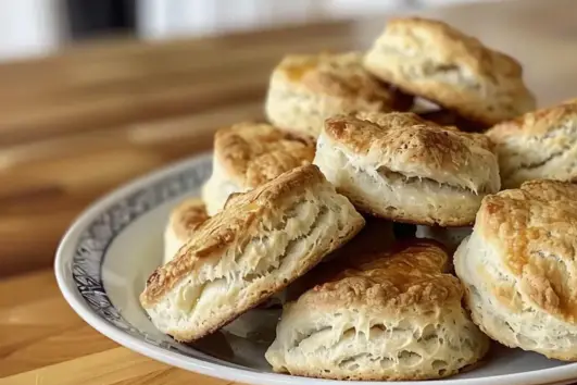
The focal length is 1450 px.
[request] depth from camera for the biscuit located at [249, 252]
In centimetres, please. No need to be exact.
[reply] Approx. 48 cm
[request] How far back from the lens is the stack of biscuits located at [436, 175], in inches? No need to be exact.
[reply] Approx. 20 in
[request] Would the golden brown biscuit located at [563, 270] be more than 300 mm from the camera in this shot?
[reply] Yes
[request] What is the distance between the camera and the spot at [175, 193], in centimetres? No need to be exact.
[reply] Approx. 65 cm
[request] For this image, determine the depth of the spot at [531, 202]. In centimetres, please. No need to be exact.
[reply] Approx. 50 cm
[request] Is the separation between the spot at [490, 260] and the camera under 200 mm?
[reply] No
